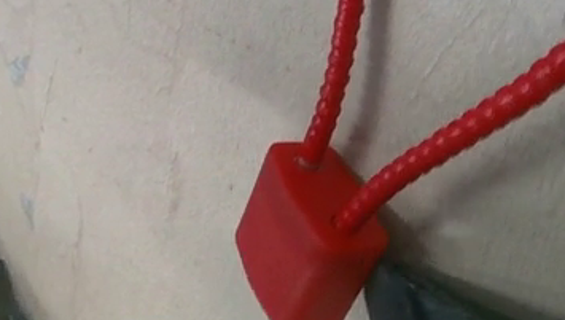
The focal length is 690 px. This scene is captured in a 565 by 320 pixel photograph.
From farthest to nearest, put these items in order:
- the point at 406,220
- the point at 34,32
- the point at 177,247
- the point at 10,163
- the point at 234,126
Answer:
the point at 10,163, the point at 34,32, the point at 177,247, the point at 234,126, the point at 406,220

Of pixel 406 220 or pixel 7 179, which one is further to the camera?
pixel 7 179

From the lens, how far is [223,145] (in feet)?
0.647

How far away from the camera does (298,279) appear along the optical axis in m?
0.147

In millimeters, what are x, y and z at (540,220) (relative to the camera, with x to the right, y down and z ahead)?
(46, 11, 132)

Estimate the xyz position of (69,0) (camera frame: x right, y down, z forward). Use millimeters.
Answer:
(-79, -59, 246)

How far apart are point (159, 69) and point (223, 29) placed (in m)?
0.035

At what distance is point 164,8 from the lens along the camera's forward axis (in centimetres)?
20.2

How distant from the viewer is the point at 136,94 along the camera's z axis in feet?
0.742

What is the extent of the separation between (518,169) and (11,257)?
0.299 m

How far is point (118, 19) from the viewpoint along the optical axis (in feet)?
0.732

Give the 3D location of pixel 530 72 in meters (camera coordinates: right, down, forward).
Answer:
(0.037, -0.013, 0.108)

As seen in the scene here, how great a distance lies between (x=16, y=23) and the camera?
0.935 feet

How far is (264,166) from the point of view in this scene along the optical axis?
15.8 cm

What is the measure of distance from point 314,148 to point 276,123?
0.026 m

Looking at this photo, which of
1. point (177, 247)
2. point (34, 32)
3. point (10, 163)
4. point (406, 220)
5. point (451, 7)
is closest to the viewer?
point (451, 7)

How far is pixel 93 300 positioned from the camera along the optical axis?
291 mm

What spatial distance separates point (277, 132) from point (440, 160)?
0.206 ft

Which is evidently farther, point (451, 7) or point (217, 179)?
point (217, 179)

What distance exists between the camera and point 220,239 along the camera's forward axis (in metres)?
0.209

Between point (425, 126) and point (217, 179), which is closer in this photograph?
point (425, 126)

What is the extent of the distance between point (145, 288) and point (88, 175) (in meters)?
0.051

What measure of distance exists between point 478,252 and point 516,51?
0.041 metres
